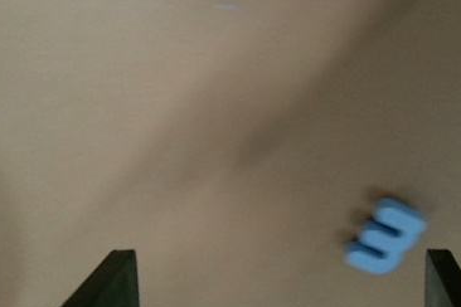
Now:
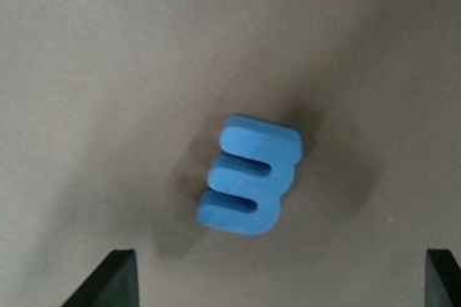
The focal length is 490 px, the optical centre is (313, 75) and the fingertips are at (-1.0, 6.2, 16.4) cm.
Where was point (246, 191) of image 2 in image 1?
[382, 246]
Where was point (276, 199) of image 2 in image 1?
[399, 252]
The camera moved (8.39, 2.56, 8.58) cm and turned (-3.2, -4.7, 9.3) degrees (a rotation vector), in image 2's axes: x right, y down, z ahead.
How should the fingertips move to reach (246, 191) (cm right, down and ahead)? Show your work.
Match in image 1: (382, 246)
Lens distortion: small
Without the rotation = (382, 246) rotated by (3.2, 4.7, -9.3) degrees = (447, 202)
Disparity in x = 447 - 246 = 201 px
Pixels from centre = 447 - 313 = 134 px
Depth = (focal length * move right - pixels from centre * move ahead) / disparity = (490 * 8.39 - 134 * 8.58) / 201 = (4111.1 - 1149.72) / 201 = 2961.38 / 201 = 14.7 cm
Right of the camera = (x - centre x) * depth / focal length = (246 - 313) * 14.7 / 490 = -2.0 cm
Down from the camera = (y - centre y) * depth / focal length = (191 - 75) * 14.7 / 490 = 3.5 cm
Offset = (right, down, depth) - fingertips = (-2.0, 3.5, 14.7) - (-1.0, 6.2, 16.4) = (-1.0, -2.7, -1.7) cm
Would the fingertips close on that exact spot? no
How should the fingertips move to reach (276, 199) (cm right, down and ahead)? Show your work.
Match in image 1: (399, 252)
Lens distortion: small
Without the rotation = (399, 252) rotated by (3.2, 4.7, -9.3) degrees = (465, 206)
Disparity in x = 465 - 276 = 189 px
Pixels from centre = 465 - 313 = 152 px
Depth = (focal length * move right - pixels from centre * move ahead) / disparity = (490 * 8.39 - 152 * 8.58) / 189 = (4111.1 - 1304.16) / 189 = 2806.94 / 189 = 14.9 cm
Right of the camera = (x - centre x) * depth / focal length = (276 - 313) * 14.9 / 490 = -1.1 cm
Down from the camera = (y - centre y) * depth / focal length = (199 - 75) * 14.9 / 490 = 3.8 cm
Offset = (right, down, depth) - fingertips = (-1.1, 3.8, 14.9) - (-1.0, 6.2, 16.4) = (-0.1, -2.4, -1.5) cm
Would the fingertips close on that exact spot? no
